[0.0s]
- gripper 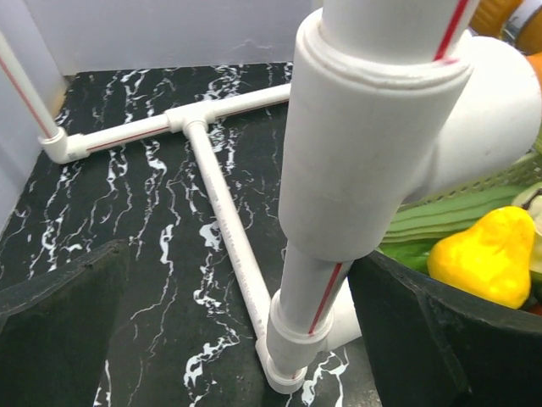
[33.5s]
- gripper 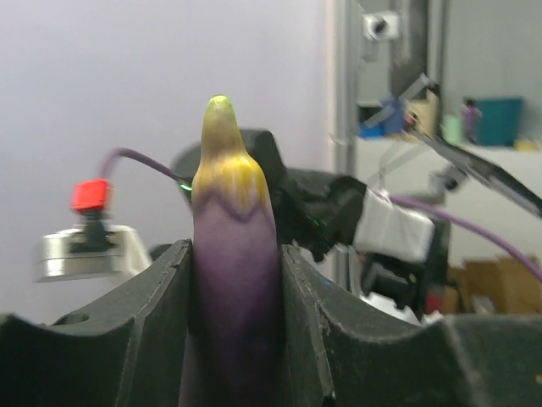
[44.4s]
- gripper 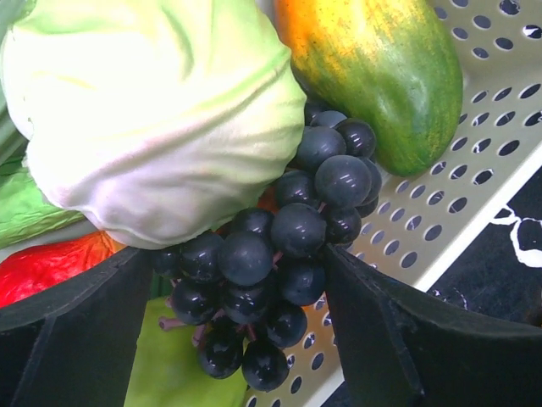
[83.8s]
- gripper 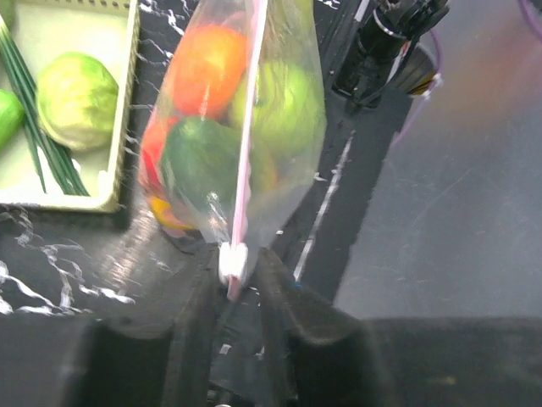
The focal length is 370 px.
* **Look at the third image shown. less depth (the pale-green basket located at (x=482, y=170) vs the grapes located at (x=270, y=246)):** the grapes
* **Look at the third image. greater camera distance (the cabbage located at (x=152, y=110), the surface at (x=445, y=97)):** the surface at (x=445, y=97)
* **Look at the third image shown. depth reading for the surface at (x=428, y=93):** 164 mm
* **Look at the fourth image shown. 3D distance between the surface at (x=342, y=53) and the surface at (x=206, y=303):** 528 mm
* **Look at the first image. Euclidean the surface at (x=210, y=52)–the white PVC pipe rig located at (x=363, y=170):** 589 mm
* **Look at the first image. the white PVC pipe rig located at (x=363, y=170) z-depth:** 101 mm
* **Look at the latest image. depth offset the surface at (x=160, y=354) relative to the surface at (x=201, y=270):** -62 mm
